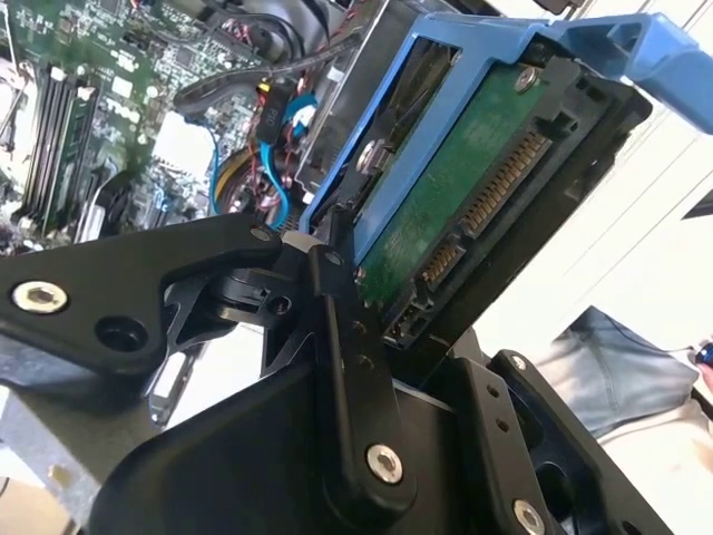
Find the depth of the surface at (587,138). Roughly is fine. Answer: 9 centimeters
Estimate the distance from the camera to the green circuit board at (446,213). Roughly is fine. Answer: 11 centimeters
I wonder if the bright blue carrier at (479,44) is further away from the camera than the surface at (572,229). (yes/no) Answer: No
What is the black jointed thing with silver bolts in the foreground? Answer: A robotic gripper
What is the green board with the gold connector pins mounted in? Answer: A blue carrier
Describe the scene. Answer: A black robotic gripper is at a hard drive in a blue plastic carrier, with the drive's green board and connector facing the camera. Behind it, an open computer shows a motherboard, memory slots and bundles of cables. Part of a person's clothing appears at the right, against a bright white background.
